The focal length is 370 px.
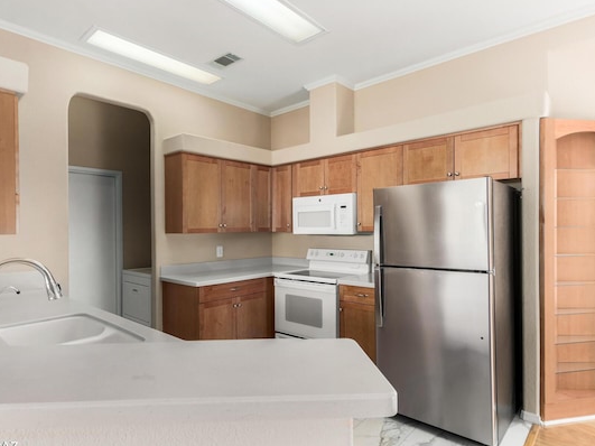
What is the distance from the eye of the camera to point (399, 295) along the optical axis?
255 cm

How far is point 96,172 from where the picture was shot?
13.4 feet

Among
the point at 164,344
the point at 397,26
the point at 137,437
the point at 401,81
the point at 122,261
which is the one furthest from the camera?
the point at 122,261

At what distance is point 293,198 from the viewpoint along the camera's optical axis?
402cm

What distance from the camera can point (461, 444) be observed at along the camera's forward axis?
2.28m

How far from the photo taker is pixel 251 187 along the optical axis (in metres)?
4.02

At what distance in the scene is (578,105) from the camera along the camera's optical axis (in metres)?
2.86

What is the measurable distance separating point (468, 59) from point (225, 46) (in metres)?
2.07

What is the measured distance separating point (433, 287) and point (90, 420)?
227 centimetres

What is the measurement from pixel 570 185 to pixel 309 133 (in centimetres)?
242

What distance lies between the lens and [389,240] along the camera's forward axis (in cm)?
260

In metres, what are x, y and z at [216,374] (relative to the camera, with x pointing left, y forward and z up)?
(0.12, 0.53, -0.23)

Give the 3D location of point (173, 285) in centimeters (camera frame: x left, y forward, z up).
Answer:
(117, 337, -59)

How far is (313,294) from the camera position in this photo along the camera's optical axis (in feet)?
11.0

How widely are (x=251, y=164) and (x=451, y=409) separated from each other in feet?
9.55

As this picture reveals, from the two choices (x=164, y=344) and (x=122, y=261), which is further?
(x=122, y=261)

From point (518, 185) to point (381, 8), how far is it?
5.42 ft

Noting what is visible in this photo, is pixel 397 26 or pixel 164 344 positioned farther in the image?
pixel 397 26

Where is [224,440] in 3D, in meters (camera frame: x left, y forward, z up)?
(0.12, 0.58, -0.35)

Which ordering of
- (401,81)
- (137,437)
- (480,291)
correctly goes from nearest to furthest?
(137,437) < (480,291) < (401,81)

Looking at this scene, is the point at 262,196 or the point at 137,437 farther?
the point at 262,196

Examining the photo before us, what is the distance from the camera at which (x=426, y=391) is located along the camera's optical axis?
243 cm

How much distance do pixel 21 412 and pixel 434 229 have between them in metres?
2.32
